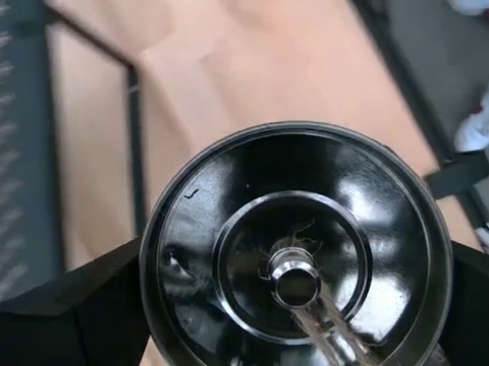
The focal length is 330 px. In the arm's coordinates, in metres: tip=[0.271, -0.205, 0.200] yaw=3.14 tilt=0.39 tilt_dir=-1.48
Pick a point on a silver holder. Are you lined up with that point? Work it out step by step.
Silver holder: at (294, 249)
Where the gripper would land: (289, 243)
Gap right in the picture: about 0.000 m
Gap up in the picture: about 0.002 m
Picture right, in the arm's axes = (cos(yaw), sin(yaw)) = (cos(3.14), sin(3.14)) = (-1.000, 0.002)
Picture up, in the arm's axes = (-sin(yaw), cos(yaw)) = (-0.002, -1.000)
Move = gap right * picture right + gap up * picture up = 0.000 * (-1.000, 0.002) + 0.002 * (-0.002, -1.000) = (0.000, -0.002) m
New position = tip + move = (0.271, -0.205) + (0.000, -0.002) = (0.271, -0.207) m
Length of the move = sqrt(0.000^2 + (-0.002)^2) = 0.002 m
Lined up (within 0.02 m)? 0.002 < 0.02, so yes
